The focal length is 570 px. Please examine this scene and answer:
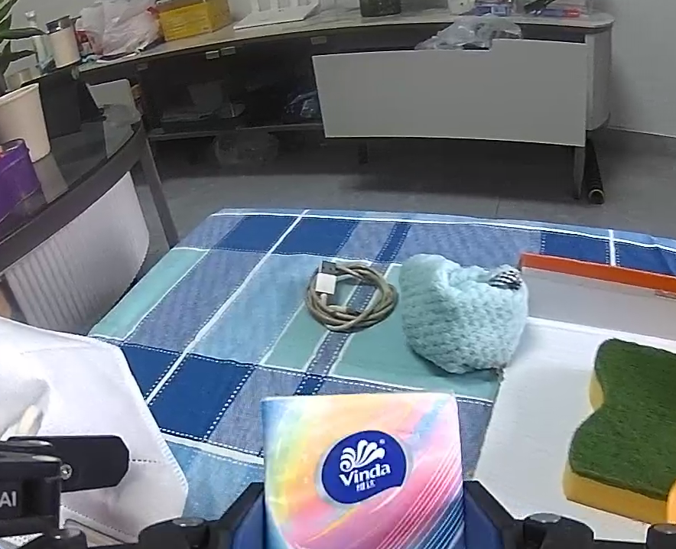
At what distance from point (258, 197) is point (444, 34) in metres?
0.681

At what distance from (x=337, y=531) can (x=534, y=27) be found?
125.5 centimetres

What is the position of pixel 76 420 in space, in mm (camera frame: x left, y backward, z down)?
(97, -189, 50)

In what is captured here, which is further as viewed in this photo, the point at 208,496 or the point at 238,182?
the point at 238,182

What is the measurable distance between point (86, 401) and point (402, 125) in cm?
117.2

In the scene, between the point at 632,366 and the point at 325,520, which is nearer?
the point at 325,520

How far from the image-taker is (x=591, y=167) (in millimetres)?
1412

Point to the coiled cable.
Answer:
[350, 297]

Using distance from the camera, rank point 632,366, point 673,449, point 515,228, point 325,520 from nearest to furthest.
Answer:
point 325,520, point 673,449, point 632,366, point 515,228

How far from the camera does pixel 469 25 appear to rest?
117.0 cm

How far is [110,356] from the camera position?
0.752 ft

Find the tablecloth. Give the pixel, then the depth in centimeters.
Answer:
(235, 313), 43.8 centimeters

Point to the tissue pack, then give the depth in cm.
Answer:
[365, 511], 12.1 cm

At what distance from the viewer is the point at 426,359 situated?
0.361 metres

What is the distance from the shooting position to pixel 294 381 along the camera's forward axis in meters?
0.365

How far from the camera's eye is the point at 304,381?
1.185 ft

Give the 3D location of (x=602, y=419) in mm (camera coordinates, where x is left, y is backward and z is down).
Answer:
(-133, -257, 69)

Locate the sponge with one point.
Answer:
[637,427]

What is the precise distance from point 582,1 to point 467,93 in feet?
1.376

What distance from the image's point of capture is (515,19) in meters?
1.154

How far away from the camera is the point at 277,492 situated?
0.123 metres

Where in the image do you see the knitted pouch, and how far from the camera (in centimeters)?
(465, 316), 32.0 centimeters
